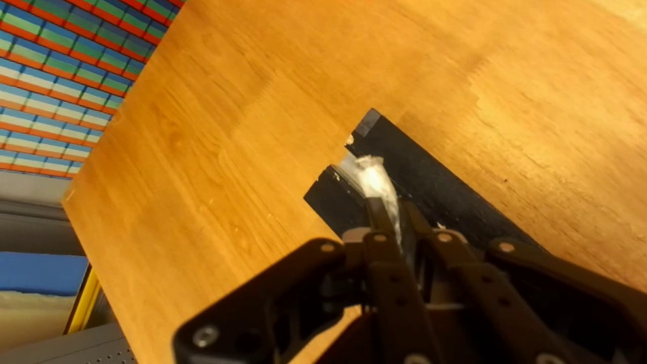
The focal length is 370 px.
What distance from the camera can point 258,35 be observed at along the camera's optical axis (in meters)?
0.331

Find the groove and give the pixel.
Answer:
(349,164)

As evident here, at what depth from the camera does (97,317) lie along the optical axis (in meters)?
0.969

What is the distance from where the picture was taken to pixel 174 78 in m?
0.380

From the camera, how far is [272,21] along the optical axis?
12.79 inches

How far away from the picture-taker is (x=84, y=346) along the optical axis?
88.0 centimetres

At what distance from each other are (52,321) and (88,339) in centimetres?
11.9

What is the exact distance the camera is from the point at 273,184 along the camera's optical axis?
310 millimetres

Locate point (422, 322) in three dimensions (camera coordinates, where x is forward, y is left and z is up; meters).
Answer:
(0.079, -0.021, -0.030)

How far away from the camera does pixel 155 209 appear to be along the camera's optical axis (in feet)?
1.239

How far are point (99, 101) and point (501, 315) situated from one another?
2.529 ft

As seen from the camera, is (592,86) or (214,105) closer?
(592,86)

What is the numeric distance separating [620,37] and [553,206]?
99 millimetres

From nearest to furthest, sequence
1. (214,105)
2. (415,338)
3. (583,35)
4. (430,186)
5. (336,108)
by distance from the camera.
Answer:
(415,338) → (430,186) → (583,35) → (336,108) → (214,105)

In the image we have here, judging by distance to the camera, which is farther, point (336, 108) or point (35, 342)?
point (35, 342)

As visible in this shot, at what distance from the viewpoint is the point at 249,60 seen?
333 mm

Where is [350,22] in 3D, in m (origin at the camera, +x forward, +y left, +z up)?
(0.287, -0.020, 0.125)

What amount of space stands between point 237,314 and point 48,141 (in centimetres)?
75.2
